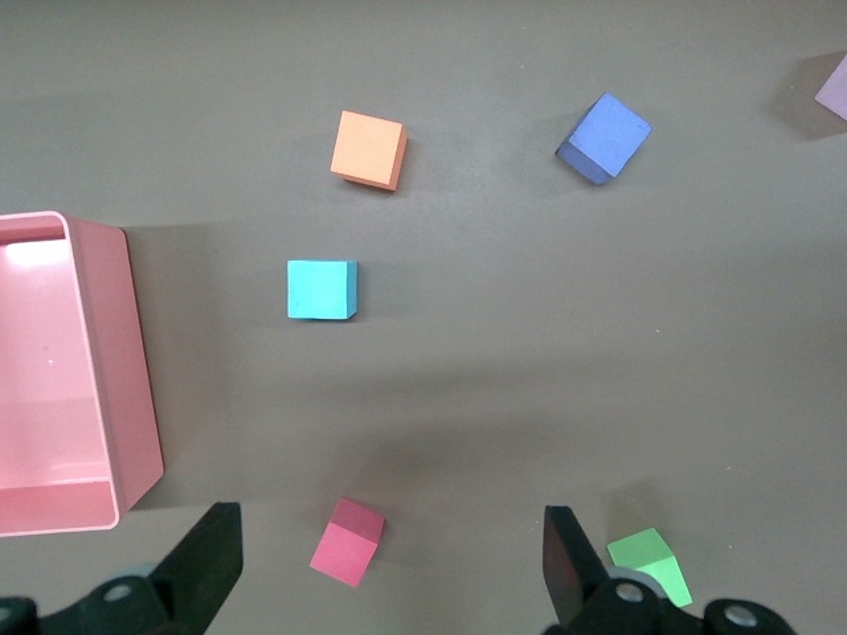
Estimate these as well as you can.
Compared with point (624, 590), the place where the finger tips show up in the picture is higher.
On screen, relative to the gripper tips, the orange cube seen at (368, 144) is higher.
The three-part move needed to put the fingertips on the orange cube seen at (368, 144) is 48 millimeters left, 207 millimeters up and 358 millimeters forward.
